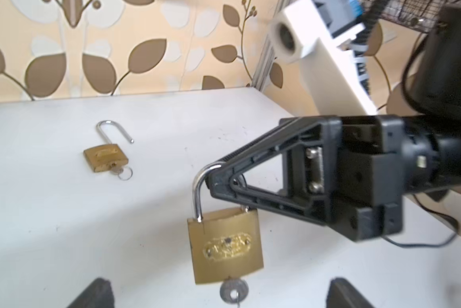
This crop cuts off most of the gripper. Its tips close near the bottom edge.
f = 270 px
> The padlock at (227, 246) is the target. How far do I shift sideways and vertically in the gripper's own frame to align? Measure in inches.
Right 0.2 in; down 1.7 in
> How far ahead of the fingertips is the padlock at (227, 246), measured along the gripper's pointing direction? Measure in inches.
Around 2.5 in
